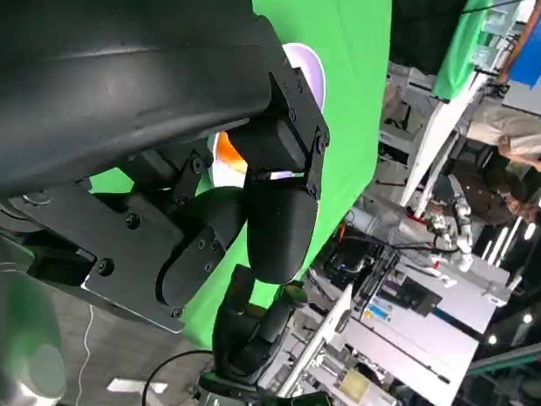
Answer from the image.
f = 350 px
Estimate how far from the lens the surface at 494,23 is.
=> The surface at 494,23 sits about 0.80 m away.
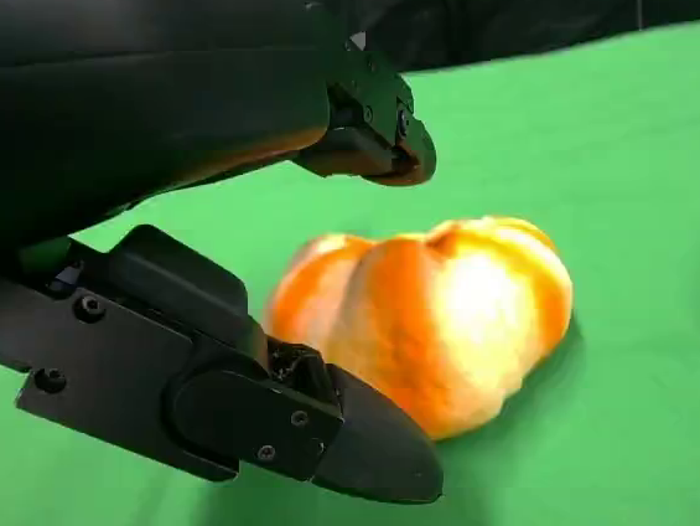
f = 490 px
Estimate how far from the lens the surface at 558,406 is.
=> The surface at 558,406 sits about 0.15 m away.
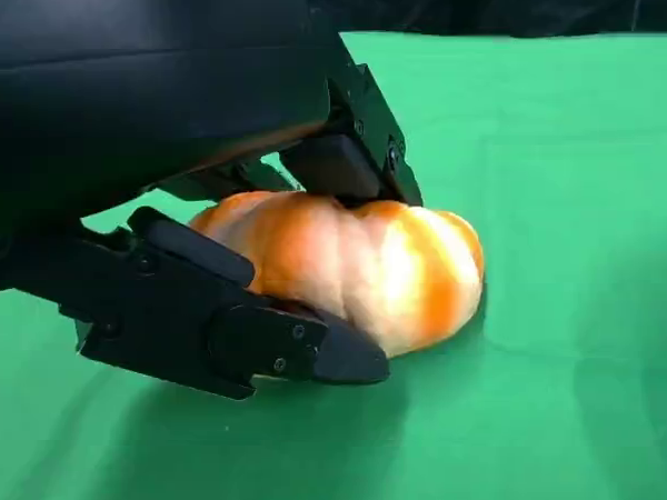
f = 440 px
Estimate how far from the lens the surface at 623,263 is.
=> The surface at 623,263 sits about 0.18 m away.
